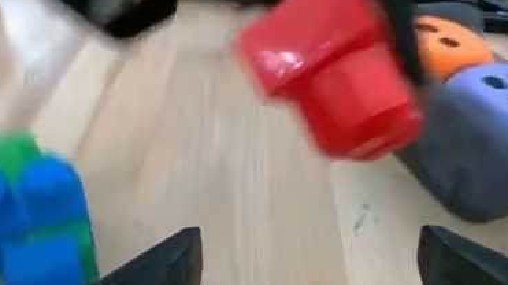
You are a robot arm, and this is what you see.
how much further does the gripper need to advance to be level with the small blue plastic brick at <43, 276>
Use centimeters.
approx. 7.8 centimetres
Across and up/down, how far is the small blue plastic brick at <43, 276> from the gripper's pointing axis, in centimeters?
left 11.4 centimetres, down 6.3 centimetres
